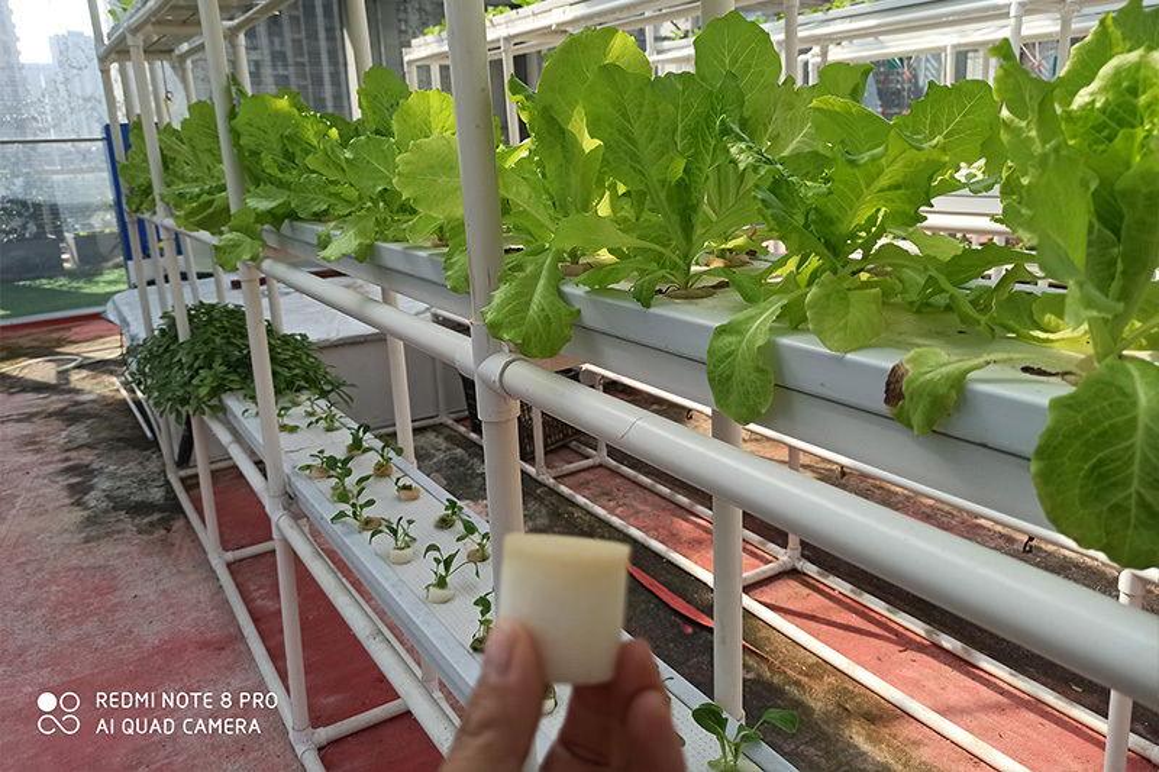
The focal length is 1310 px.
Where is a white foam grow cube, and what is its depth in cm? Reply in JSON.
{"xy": [567, 601], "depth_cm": 28.1}
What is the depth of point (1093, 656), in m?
0.29
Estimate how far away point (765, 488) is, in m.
0.37
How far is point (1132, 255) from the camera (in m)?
0.32
